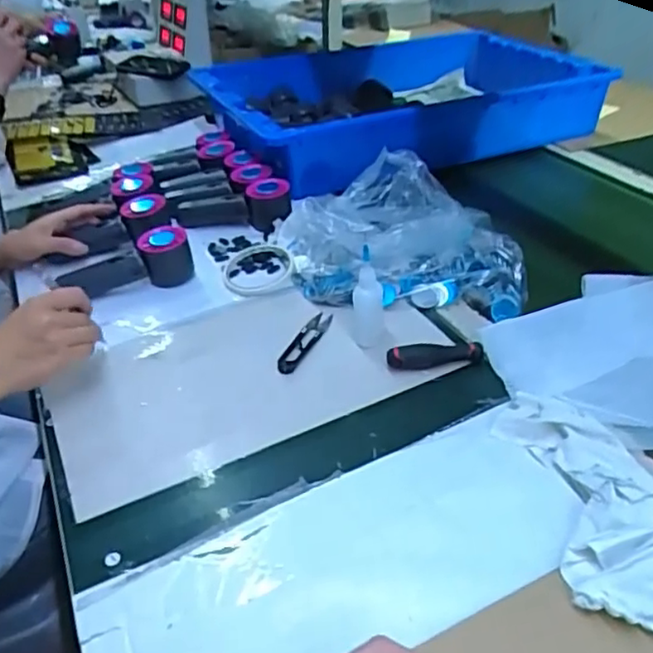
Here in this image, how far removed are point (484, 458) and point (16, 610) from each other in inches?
22.69

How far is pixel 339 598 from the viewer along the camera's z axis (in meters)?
0.43

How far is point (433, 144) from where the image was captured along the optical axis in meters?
1.02

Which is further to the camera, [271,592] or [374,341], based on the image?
[374,341]

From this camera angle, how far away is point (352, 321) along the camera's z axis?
0.68 meters

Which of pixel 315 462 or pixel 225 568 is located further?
pixel 315 462

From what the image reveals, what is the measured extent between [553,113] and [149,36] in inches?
57.80

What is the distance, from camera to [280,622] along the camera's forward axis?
42.5cm

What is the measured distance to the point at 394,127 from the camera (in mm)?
955

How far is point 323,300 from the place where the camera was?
2.319ft

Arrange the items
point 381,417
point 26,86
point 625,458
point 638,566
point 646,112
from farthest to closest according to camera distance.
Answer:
point 26,86 > point 646,112 > point 381,417 > point 625,458 > point 638,566

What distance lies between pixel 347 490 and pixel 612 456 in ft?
0.70

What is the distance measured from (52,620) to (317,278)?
507mm

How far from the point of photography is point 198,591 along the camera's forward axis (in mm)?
443

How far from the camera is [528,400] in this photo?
54.3 cm

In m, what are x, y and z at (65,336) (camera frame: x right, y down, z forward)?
(-0.236, 0.009, 0.580)

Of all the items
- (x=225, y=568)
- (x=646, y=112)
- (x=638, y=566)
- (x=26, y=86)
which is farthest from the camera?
(x=26, y=86)

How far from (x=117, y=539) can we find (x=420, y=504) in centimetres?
22.9

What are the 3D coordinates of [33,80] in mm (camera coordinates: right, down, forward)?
(-728, -611, 1588)

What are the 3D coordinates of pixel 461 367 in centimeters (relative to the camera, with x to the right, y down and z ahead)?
(13.0, 4.0, 61.7)

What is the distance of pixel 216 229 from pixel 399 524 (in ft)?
1.72

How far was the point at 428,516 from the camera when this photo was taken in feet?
1.58

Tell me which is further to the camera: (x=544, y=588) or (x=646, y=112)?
(x=646, y=112)
